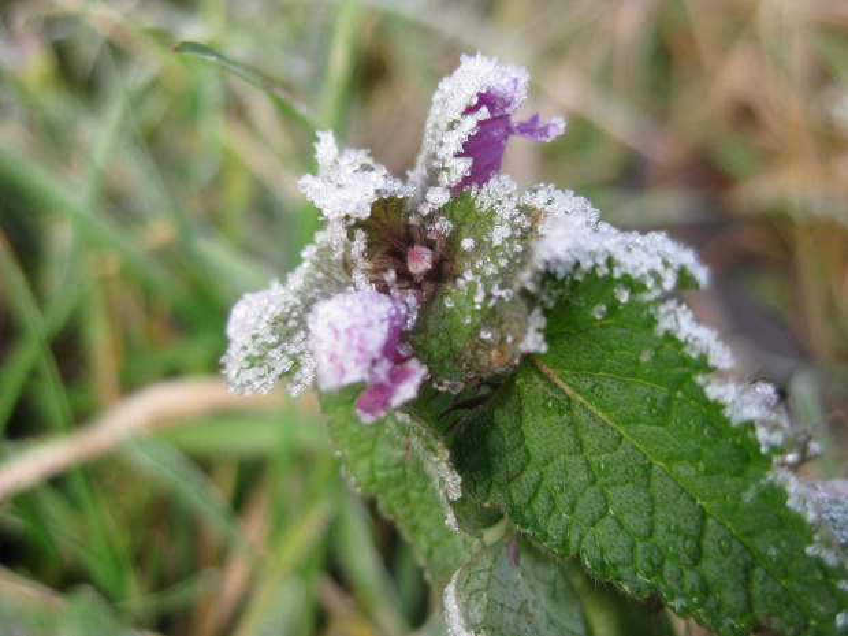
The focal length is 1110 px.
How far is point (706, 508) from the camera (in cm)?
6.3
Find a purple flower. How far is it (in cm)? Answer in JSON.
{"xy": [364, 350], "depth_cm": 6.1}
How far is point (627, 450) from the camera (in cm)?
6.5
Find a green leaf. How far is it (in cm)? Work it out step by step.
Pixel: (402, 479)
Endpoints: (339, 391), (461, 564)
Span in pixels = √((461 - 339)² + (564 - 391)²) = 212 px
True span ≈ 1.5 cm
Distance from the camera = focal length · true span / span in pixels = 1110 · 1.5 / 212 = 7.9 cm
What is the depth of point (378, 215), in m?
0.067
